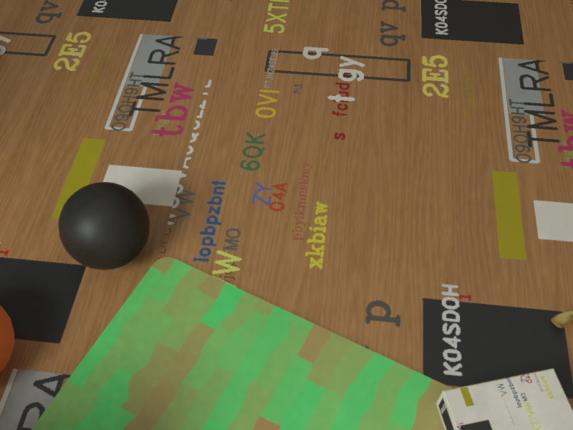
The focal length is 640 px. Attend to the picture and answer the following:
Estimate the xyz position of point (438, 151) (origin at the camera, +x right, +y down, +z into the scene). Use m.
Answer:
(0.135, -0.056, 0.564)

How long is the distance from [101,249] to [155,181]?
0.11m

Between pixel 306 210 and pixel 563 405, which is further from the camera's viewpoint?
pixel 306 210

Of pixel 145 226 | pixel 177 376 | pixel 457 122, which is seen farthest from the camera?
pixel 457 122

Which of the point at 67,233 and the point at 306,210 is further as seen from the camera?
the point at 306,210

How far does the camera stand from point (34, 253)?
1.672ft

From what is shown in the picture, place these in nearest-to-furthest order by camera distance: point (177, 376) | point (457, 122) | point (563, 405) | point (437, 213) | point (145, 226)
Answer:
1. point (563, 405)
2. point (177, 376)
3. point (145, 226)
4. point (437, 213)
5. point (457, 122)

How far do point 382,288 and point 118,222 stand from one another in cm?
20.3

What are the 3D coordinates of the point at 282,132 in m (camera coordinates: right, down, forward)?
(-0.004, -0.076, 0.580)

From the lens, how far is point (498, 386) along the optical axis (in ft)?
1.35

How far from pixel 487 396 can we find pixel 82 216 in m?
0.30

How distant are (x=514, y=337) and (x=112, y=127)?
389 millimetres

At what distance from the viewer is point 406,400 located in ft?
1.43

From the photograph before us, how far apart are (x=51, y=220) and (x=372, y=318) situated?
27.4 centimetres

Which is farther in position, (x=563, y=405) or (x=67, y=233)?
(x=67, y=233)

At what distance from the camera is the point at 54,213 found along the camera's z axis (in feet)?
1.75

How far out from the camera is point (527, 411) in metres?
0.40

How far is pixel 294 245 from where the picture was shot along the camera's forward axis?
0.51 metres

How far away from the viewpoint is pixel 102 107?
0.60 meters

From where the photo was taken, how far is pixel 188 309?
1.565 feet

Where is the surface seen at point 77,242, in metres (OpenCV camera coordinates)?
(-0.149, 0.020, 0.454)

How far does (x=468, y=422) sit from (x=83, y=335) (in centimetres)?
27.6

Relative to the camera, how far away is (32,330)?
0.47 metres
